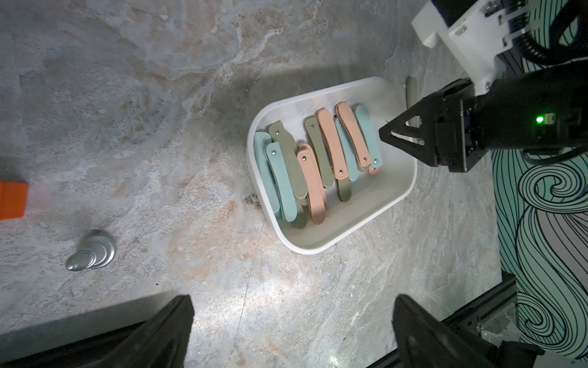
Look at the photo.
Query: Between the spot at pixel (367, 173) and the spot at pixel (284, 189), which is nearer the lens?
Result: spot at pixel (284, 189)
Query: How far is the spot at pixel (436, 349) from where the picture was taken, in metres? Leave out the unit.
Result: 0.067
Query: how far between the spot at pixel (436, 349) and the spot at pixel (528, 17)
Give it in metres. Leave out the unit.
Result: 0.237
Query: Which is farther from the spot the photo was taken from, the spot at pixel (528, 17) or the spot at pixel (136, 113)?
Result: spot at pixel (136, 113)
